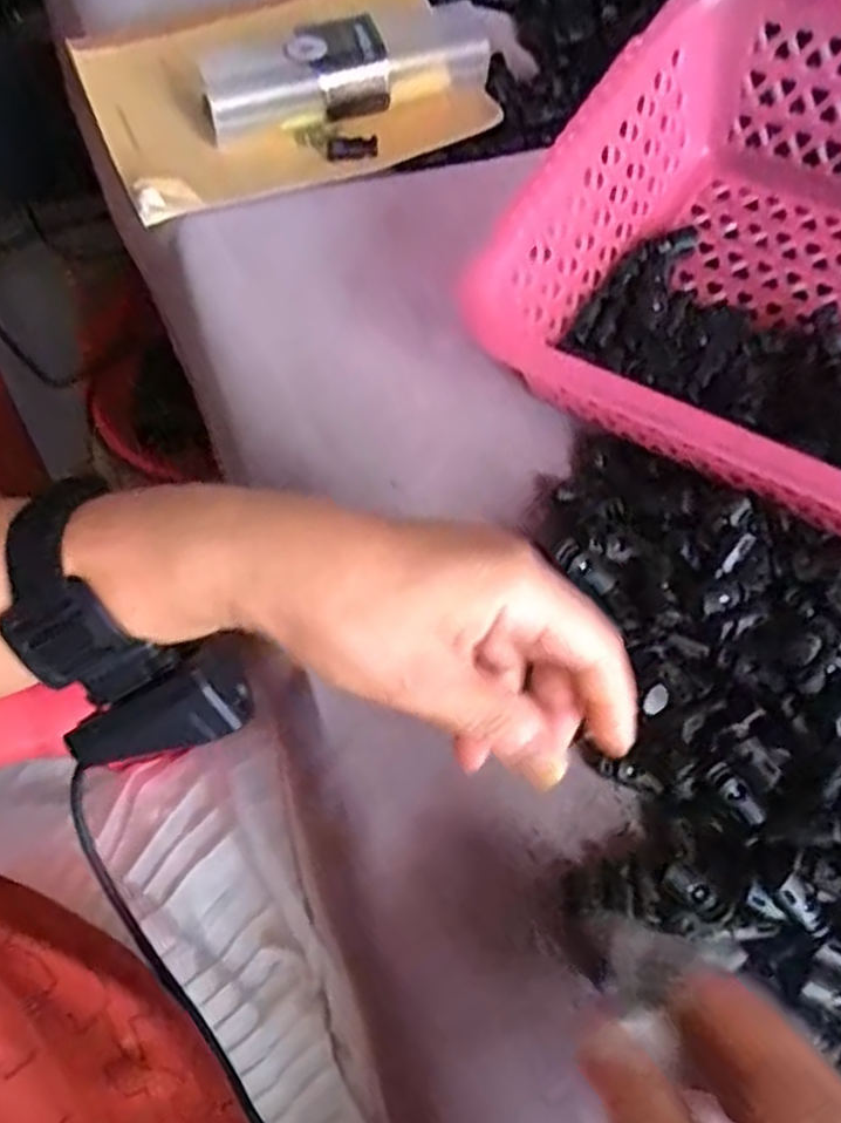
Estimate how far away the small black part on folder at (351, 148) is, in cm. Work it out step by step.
Endpoints: (325, 148), (377, 147)
Physical size ≈ 2.8 cm
Size in pixels = √((377 − 325)² + (148 − 147)²) = 52 px
Focal length ≈ 880 px
Depth = focal length × physical size / size in pixels = 880 × 2.8 / 52 = 47.4 cm
